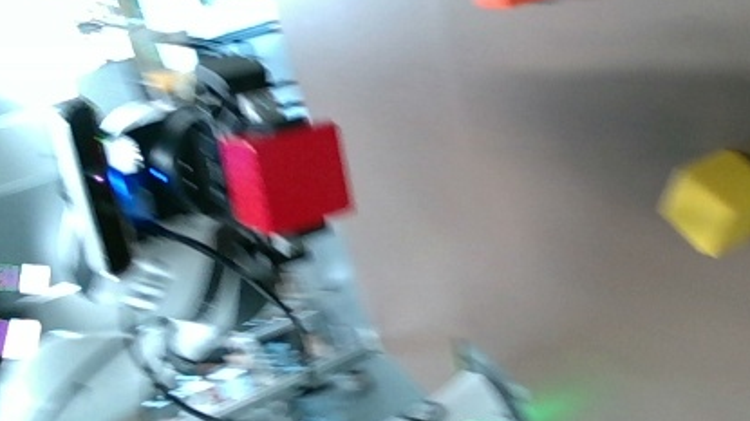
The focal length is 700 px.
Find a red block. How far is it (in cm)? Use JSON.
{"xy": [284, 172], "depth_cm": 35.3}
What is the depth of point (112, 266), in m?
0.454
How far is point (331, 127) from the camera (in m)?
0.366
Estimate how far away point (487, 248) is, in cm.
95.4
